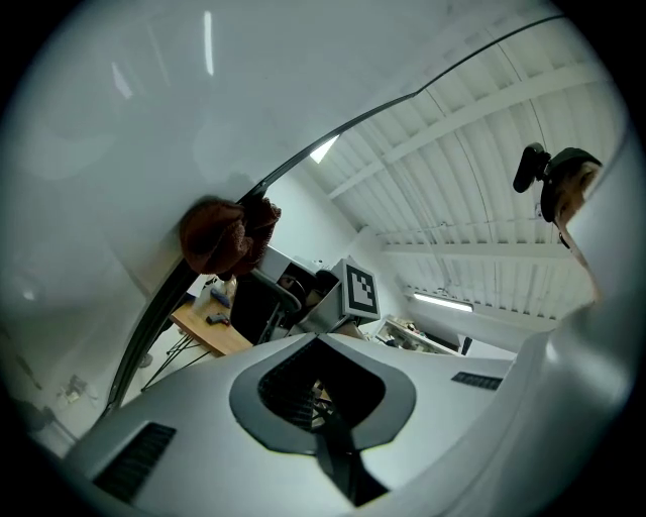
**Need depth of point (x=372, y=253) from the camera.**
2.96 m

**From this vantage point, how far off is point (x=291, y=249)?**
2.49 m

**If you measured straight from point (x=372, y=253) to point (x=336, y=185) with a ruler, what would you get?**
1.50 m

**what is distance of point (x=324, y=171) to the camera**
2.52 m

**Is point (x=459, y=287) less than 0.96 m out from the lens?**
no

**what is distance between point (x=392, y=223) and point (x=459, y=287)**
1.76 m

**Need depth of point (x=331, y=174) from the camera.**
2.48 m

